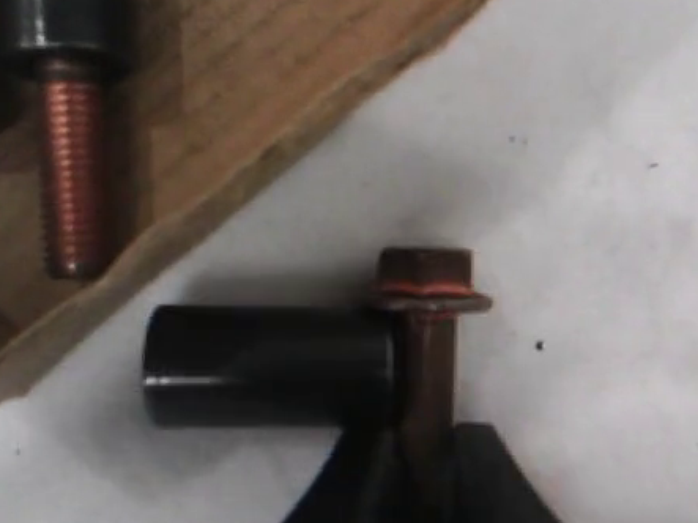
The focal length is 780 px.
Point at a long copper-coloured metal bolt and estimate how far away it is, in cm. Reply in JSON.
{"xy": [73, 174], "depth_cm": 10.8}
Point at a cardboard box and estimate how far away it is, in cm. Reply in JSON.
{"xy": [273, 27], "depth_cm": 12.2}
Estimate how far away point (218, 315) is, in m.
0.11
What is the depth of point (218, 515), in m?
0.12
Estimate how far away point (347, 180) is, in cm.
12.4
